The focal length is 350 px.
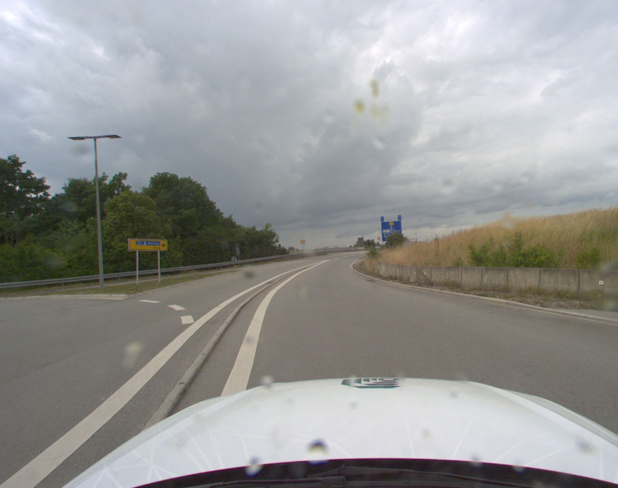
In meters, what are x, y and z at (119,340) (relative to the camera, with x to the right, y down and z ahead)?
(-3.43, 1.78, 7.23)

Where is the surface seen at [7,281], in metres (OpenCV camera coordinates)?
(-20.91, 2.67, 28.93)

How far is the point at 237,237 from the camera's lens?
173 ft

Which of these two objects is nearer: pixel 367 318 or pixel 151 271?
pixel 367 318

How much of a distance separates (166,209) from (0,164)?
17175 millimetres

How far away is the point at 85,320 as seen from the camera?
10.1 meters

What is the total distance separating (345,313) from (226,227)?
50952 millimetres

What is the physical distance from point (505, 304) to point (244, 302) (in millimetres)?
7728

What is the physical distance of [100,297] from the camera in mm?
17274

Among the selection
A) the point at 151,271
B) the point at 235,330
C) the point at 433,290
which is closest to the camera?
the point at 235,330

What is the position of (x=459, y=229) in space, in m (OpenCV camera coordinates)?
(10.49, -1.01, 23.06)

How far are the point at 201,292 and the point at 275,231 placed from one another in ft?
146

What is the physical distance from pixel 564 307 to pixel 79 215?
48983 millimetres

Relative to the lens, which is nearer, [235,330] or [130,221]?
[235,330]

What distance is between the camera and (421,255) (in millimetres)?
19845

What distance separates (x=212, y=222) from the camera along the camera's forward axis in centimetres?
5418

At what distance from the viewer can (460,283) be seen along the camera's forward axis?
11.8 m

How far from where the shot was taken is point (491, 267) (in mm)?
10516

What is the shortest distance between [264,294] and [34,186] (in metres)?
43.8

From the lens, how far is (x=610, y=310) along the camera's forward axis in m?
6.39

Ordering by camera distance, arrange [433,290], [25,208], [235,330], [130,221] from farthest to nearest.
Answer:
[25,208]
[130,221]
[433,290]
[235,330]

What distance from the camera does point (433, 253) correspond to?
701 inches

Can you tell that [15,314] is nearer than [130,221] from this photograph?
Yes
